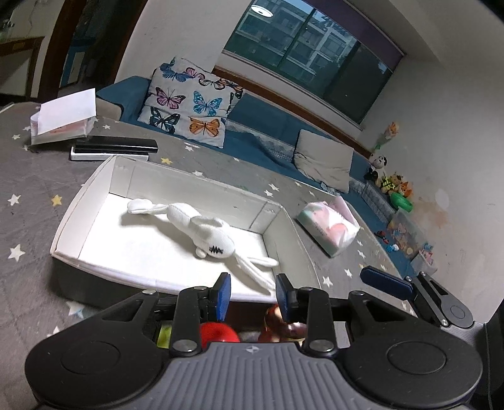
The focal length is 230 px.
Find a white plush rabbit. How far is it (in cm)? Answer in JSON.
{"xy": [205, 233], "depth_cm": 28.9}
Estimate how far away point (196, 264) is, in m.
0.296
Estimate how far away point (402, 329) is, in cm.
6.0
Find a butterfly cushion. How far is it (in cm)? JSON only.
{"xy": [192, 107], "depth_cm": 140.2}
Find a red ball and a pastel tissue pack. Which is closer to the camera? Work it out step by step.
Red ball: at (220, 332), depth ≈ 19.4 cm
Pastel tissue pack: at (327, 227), depth ≈ 46.9 cm
Compare the depths: 19.4 < 46.9
Closer: red ball
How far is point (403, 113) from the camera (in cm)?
216.0
